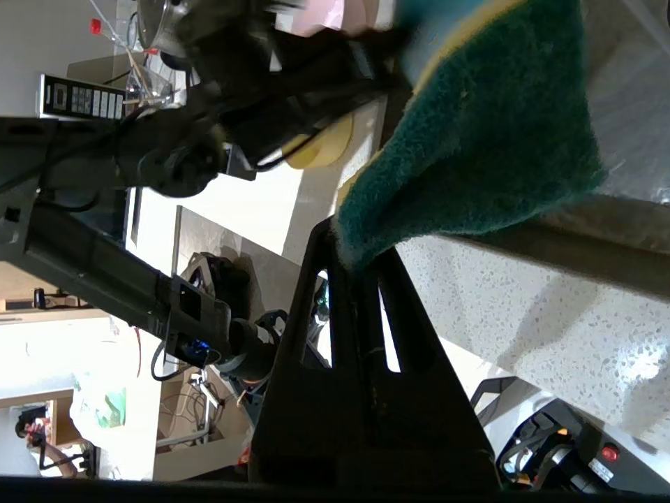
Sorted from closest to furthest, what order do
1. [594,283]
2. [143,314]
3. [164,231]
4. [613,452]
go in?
[594,283]
[143,314]
[613,452]
[164,231]

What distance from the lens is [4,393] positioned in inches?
109.66

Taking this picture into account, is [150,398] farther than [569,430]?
Yes

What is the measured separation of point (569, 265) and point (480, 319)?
0.294ft

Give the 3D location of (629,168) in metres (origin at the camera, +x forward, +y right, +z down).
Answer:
(0.513, 0.323, -0.091)

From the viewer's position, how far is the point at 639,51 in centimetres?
51.3

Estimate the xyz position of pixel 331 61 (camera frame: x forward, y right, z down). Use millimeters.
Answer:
(358, -3, -152)

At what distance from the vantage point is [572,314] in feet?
1.192

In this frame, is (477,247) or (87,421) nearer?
(477,247)

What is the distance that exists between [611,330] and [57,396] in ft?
11.646

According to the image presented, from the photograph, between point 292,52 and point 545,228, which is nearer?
point 292,52

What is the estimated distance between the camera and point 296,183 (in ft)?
2.226

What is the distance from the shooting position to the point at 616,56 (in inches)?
20.94

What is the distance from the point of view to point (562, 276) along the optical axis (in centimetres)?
37.1

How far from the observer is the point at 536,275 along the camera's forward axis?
387 mm

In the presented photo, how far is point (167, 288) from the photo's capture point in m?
0.540

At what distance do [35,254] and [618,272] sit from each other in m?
0.529

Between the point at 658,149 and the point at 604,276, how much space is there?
0.739ft

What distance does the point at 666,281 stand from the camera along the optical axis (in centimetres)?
37.7

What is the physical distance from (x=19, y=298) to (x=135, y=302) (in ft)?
9.642

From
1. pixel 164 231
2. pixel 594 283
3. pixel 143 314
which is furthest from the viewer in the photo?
pixel 164 231

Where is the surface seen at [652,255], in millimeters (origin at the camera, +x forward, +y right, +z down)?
(492, 334, 4)

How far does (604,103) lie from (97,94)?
3.827 feet
